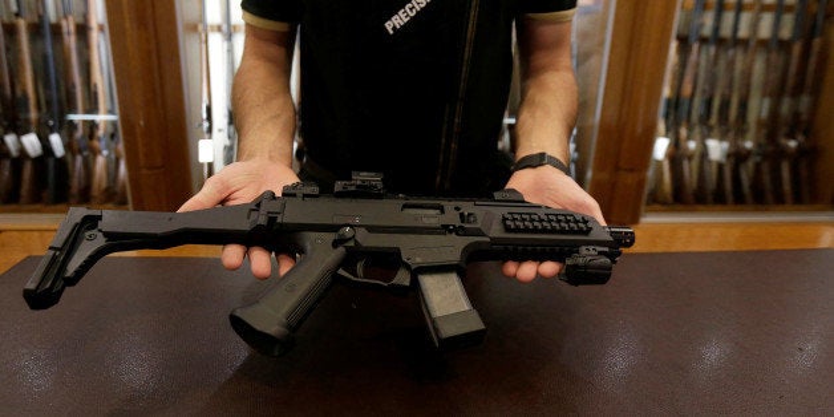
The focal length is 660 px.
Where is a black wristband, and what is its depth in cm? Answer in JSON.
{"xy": [539, 162], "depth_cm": 93.7}
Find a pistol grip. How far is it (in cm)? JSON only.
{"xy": [288, 298], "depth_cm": 64.7}
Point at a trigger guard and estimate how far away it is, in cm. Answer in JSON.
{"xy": [393, 282], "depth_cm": 70.4}
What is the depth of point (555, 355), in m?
0.728
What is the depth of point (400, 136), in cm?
101.3
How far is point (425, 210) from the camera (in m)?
0.780
